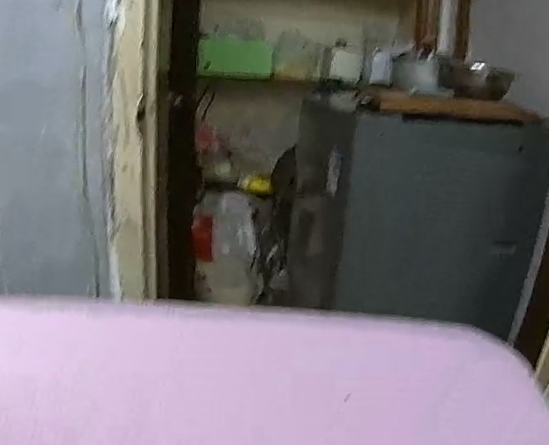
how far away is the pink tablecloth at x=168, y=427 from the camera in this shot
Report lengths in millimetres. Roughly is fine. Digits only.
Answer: 287
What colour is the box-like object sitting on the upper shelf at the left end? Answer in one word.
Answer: Green
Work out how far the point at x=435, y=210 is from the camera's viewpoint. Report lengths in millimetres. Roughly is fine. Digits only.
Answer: 1061
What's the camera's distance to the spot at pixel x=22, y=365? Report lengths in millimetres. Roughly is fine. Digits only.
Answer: 301
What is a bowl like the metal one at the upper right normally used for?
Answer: It is normally used for holding, mixing or serving food.
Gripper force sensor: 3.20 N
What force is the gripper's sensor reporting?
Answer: 3.20 N
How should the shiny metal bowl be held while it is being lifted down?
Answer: Firmly by the rim, kept level
